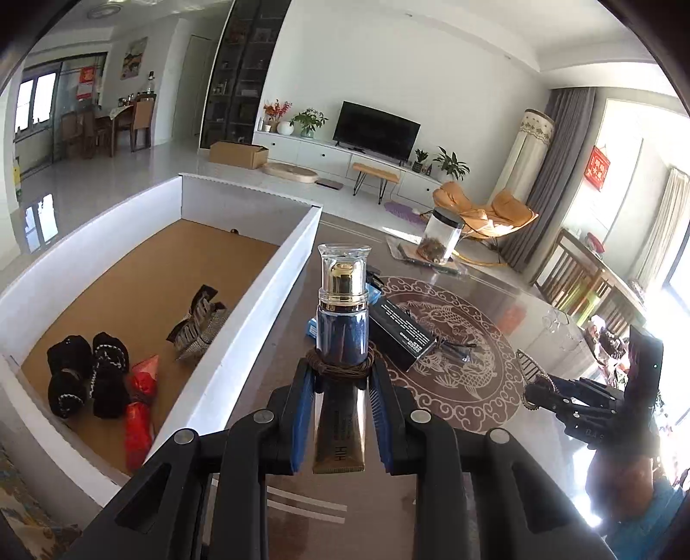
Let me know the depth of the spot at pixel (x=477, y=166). around 97.3 inches
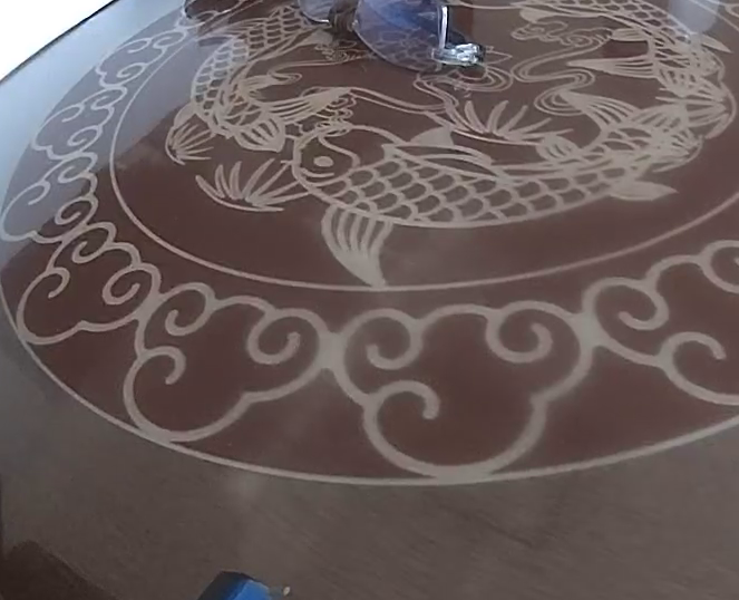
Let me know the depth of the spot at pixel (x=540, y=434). around 5.1 inches
